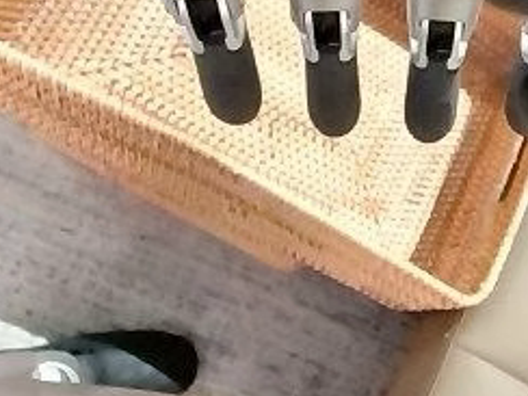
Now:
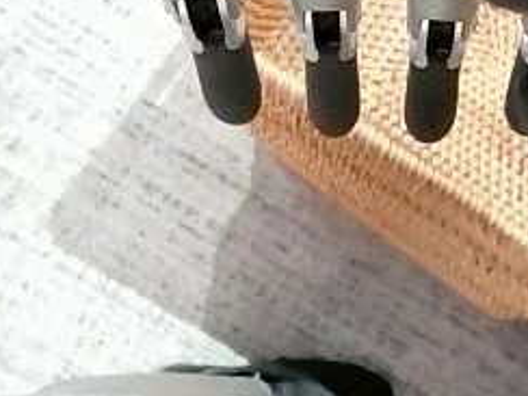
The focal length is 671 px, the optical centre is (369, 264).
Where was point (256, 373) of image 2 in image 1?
[60, 348]
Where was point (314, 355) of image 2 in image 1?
[114, 327]
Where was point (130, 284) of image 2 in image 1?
out of view
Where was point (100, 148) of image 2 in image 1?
out of view
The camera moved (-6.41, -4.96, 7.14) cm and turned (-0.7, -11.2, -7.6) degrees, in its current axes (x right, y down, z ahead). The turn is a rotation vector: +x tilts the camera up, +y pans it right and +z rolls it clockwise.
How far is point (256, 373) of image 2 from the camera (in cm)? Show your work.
Same point in image 1: (60, 348)
Lens distortion: small
Without the rotation = (60, 348) rotated by (0.7, 11.2, 7.6) degrees = (200, 304)
Shift in y = 304 − 373 = -69 px
Pixels from centre = 304 − 264 = 40 px
Depth = (focal length × move down − pixels from centre × move ahead) ÷ shift = (671 × (-4.96) − 40 × 7.14) ÷ (-69) = (-3328.16 − 285.6) ÷ (-69) = -3613.76 ÷ (-69) = 52.4 cm
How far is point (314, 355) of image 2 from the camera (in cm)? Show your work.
Same point in image 1: (114, 327)
Lens distortion: small
Without the rotation = (114, 327) rotated by (0.7, 11.2, 7.6) degrees = (250, 292)
Shift in x = 250 − 314 = -64 px
Pixels from centre = 250 − 369 = -119 px
Depth = (focal length × move right − pixels from centre × move ahead) ÷ shift = (671 × (-6.41) − (-119) × 7.14) ÷ (-64) = (-4301.11 − (-849.66)) ÷ (-64) = -3451.45 ÷ (-64) = 53.9 cm
